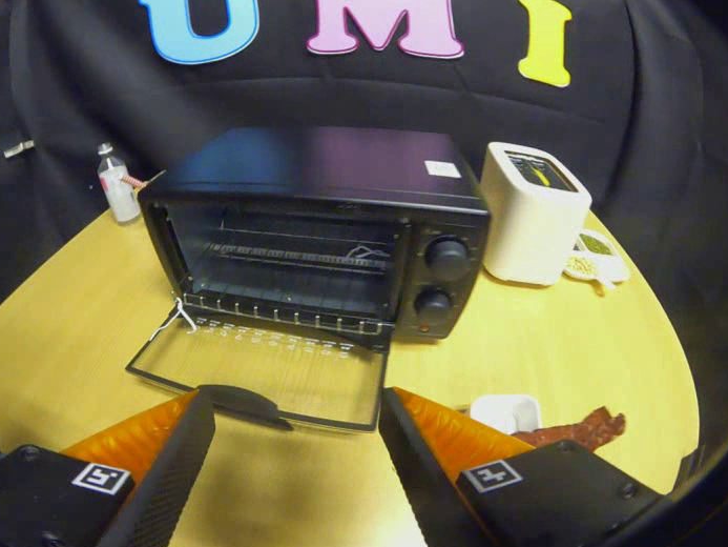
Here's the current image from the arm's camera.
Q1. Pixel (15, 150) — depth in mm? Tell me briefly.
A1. Seen from the camera, pixel (15, 150) lies at a depth of 511 millimetres.

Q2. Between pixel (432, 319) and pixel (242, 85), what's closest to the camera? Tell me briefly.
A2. In the comparison between pixel (432, 319) and pixel (242, 85), the closer to the camera is pixel (432, 319).

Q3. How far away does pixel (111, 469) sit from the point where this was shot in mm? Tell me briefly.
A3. The camera sees pixel (111, 469) at a depth of 59 millimetres.

